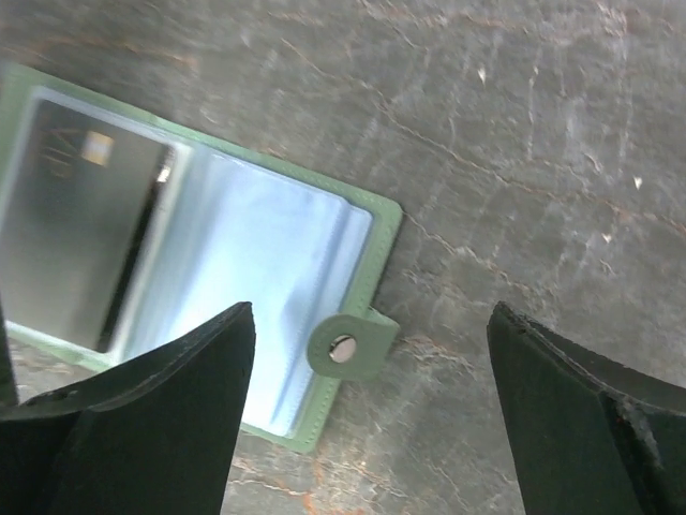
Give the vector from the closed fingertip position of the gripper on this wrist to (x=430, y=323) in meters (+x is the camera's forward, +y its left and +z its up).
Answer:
(0.031, -0.025, -0.009)

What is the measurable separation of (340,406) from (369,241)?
6.7cm

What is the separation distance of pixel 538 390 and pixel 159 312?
144 millimetres

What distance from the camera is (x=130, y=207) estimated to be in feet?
0.606

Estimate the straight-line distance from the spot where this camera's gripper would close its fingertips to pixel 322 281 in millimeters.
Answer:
34

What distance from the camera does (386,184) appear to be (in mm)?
179

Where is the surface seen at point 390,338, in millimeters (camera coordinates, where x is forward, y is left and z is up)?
(181, -19, -32)

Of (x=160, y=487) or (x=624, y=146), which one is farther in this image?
(x=624, y=146)

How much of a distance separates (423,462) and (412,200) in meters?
0.105

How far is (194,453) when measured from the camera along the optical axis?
101 mm

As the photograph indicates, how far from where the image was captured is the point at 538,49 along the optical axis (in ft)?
0.558

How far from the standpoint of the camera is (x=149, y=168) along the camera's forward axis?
183mm

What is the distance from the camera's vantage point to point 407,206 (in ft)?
0.585

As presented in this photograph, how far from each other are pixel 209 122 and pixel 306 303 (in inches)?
3.17

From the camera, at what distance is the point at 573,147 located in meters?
0.170

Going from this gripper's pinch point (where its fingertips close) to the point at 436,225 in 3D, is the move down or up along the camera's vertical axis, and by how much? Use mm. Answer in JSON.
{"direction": "up", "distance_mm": 29}

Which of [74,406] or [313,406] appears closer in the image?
[74,406]

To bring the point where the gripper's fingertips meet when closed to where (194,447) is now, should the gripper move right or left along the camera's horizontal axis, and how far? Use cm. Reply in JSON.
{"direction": "left", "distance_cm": 4.1}

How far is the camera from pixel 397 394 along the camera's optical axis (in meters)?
0.182

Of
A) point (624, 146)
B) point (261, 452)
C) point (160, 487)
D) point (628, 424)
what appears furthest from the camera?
point (261, 452)

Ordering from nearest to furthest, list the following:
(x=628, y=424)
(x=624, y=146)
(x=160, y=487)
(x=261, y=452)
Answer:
(x=628, y=424)
(x=160, y=487)
(x=624, y=146)
(x=261, y=452)

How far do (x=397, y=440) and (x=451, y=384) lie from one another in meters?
0.031

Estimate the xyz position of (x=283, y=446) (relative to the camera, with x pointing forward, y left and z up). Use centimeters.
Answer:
(18.8, 2.4, -7.6)

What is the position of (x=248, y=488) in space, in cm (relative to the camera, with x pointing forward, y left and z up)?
(19.1, 3.8, -9.4)

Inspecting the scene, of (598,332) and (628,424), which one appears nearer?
(628,424)

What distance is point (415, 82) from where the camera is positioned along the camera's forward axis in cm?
17.6

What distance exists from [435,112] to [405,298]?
0.073 m
